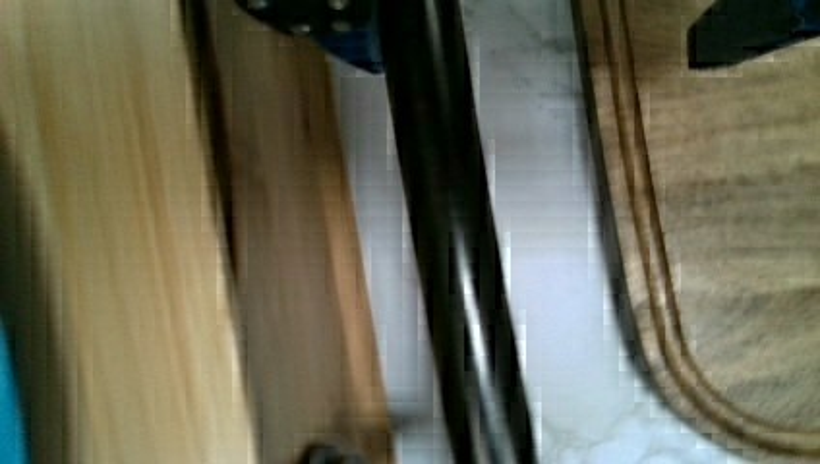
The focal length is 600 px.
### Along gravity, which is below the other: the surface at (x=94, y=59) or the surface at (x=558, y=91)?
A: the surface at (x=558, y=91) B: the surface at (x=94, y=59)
A

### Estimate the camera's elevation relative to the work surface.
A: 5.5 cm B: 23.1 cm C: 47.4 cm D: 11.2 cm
B

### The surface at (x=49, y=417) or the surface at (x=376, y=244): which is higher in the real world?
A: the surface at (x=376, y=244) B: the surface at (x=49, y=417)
B

